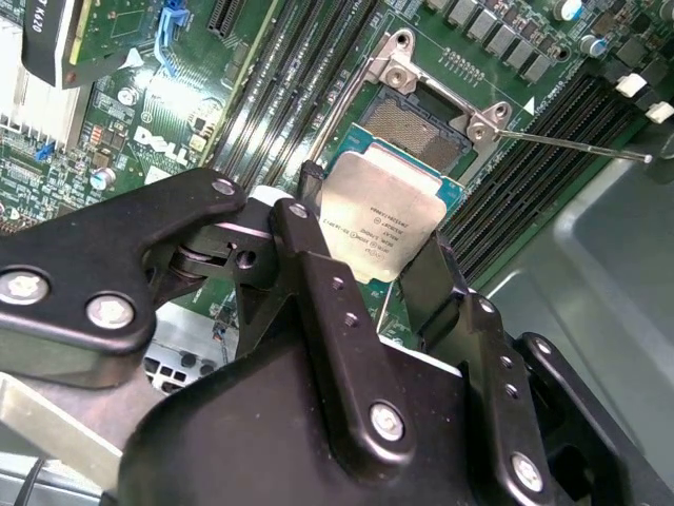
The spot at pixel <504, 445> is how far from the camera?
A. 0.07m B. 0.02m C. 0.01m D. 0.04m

A. 0.07m

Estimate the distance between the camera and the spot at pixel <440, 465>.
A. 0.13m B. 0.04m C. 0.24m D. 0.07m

D. 0.07m

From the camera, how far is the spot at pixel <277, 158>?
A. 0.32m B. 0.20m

B. 0.20m

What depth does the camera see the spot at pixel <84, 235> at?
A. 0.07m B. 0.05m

A. 0.07m

